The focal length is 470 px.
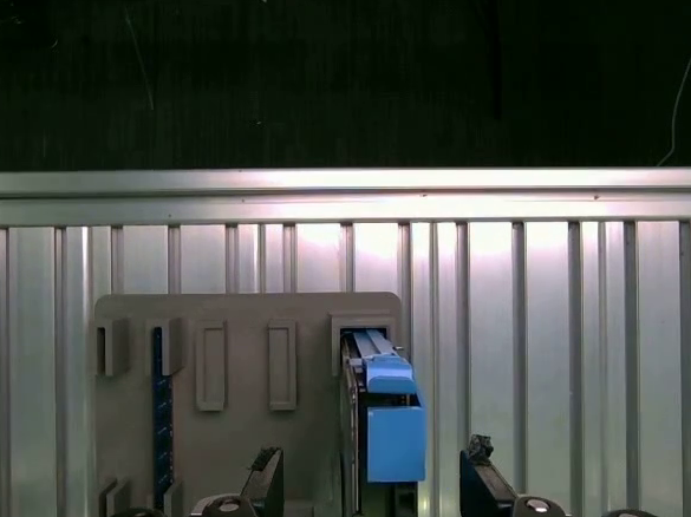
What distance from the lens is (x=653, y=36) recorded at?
117.1cm

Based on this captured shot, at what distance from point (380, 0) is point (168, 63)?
54.2 cm

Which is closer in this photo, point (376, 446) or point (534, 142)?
point (376, 446)

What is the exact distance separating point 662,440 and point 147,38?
1.263 m

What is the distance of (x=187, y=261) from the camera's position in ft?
1.048

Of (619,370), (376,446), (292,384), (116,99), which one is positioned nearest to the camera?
(376,446)

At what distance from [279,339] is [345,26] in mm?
1045

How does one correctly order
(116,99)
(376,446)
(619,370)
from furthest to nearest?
(116,99), (619,370), (376,446)

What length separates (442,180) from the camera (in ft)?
1.062

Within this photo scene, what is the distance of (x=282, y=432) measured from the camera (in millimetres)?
308

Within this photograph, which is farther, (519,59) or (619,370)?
(519,59)

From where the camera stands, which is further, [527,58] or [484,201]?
[527,58]

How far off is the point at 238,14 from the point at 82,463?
110.9 cm

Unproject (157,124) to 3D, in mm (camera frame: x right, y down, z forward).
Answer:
(-456, -325, 1132)

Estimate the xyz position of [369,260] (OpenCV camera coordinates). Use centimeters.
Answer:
(1.6, 0.1, 32.2)

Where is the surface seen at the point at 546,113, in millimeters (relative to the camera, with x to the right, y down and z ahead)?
(492, -354, 1145)

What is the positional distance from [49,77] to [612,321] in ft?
4.286

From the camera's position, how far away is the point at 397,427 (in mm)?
163

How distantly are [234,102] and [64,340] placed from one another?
36.64 inches

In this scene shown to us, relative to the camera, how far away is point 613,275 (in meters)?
0.325

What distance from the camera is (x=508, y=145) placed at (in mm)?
1139

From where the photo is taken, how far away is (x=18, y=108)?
3.699 feet

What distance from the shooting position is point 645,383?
32.3 centimetres
